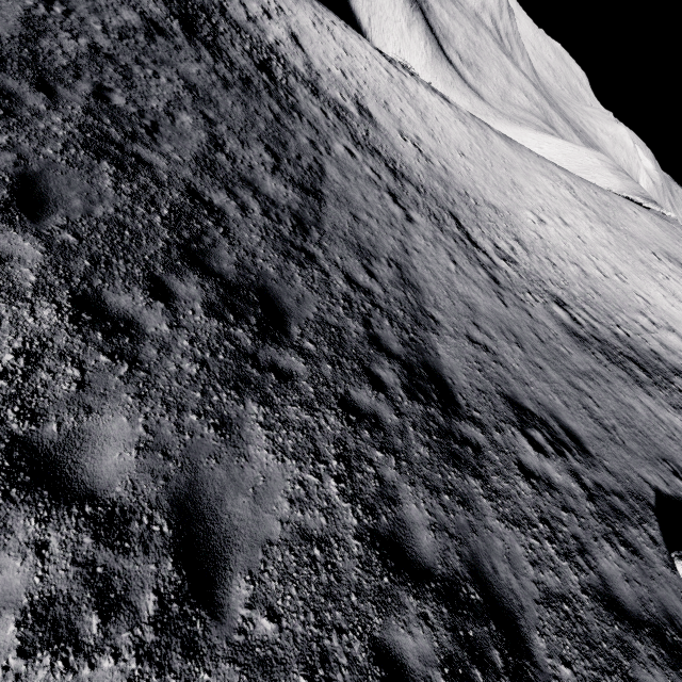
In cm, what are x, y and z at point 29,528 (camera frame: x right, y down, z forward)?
(-277, 166, 303)

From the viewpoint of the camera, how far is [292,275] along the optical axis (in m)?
7.82

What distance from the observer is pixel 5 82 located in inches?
262

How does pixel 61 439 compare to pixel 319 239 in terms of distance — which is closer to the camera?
pixel 61 439

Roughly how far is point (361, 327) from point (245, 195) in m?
4.69

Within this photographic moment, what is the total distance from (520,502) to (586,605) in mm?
1598

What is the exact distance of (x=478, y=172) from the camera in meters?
25.2

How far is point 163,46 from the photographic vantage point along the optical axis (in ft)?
37.9

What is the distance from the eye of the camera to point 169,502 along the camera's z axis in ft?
12.0

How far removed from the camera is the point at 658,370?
1552cm

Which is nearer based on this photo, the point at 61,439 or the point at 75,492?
the point at 75,492

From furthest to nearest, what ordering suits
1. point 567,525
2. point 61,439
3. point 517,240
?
point 517,240 → point 567,525 → point 61,439

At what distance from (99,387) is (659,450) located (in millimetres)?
14567

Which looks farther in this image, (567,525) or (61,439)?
(567,525)

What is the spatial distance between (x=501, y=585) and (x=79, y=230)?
838cm

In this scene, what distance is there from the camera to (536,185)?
28.3m

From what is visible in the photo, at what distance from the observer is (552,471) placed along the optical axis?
24.2ft

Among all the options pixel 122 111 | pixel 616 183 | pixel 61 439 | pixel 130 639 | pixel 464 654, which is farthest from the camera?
pixel 616 183

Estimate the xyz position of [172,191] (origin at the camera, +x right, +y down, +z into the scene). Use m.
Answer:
(-3.64, -3.23, 7.36)

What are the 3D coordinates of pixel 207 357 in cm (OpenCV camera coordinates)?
(-201, 25, 513)

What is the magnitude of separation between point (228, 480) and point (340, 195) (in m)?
11.0

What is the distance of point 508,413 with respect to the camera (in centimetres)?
824

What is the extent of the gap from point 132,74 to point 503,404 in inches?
526
